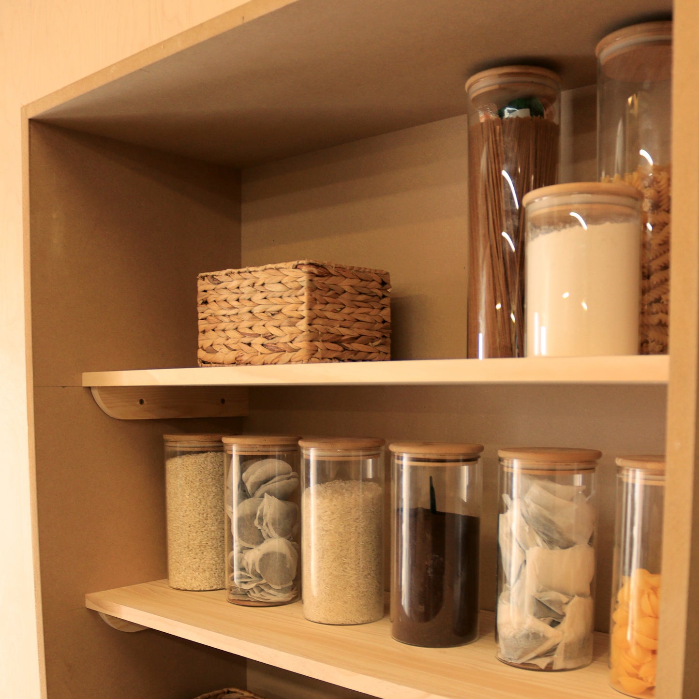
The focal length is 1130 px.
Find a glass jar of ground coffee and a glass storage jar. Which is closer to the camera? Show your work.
Glass jar of ground coffee: pixel (435, 542), depth: about 112.9 cm
Glass storage jar: pixel (641, 153), depth: about 102.1 cm
Depths: 102.1 < 112.9
Answer: glass storage jar
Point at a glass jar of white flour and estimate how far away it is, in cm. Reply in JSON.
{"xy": [583, 269], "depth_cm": 95.9}
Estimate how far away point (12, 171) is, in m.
1.413
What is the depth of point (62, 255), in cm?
135.4
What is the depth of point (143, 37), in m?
1.204
